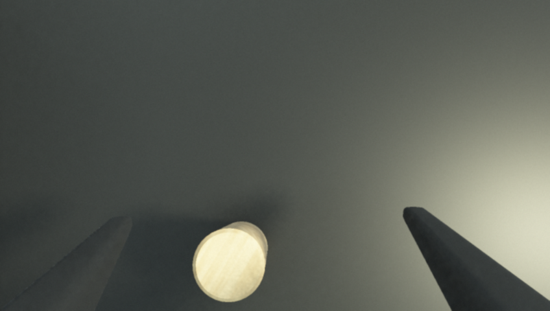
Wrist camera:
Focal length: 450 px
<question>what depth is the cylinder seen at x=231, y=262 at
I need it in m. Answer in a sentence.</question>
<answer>From where the picture was taken, the cylinder seen at x=231, y=262 is about 0.139 m away.</answer>
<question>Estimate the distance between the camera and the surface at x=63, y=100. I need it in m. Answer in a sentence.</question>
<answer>Along the camera's viewing axis, the surface at x=63, y=100 is 0.202 m out.</answer>
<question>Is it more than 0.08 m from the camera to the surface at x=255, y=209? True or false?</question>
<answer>true</answer>
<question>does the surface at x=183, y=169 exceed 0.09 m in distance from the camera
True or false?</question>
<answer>true</answer>
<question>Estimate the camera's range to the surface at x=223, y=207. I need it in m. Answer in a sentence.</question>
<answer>The surface at x=223, y=207 lies at roughly 0.197 m from the camera.</answer>
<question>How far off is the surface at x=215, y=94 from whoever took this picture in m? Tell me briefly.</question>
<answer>The surface at x=215, y=94 sits 0.202 m from the camera.</answer>
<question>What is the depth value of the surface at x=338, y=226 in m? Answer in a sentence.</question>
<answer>Measured from the camera, the surface at x=338, y=226 is 0.196 m away.</answer>
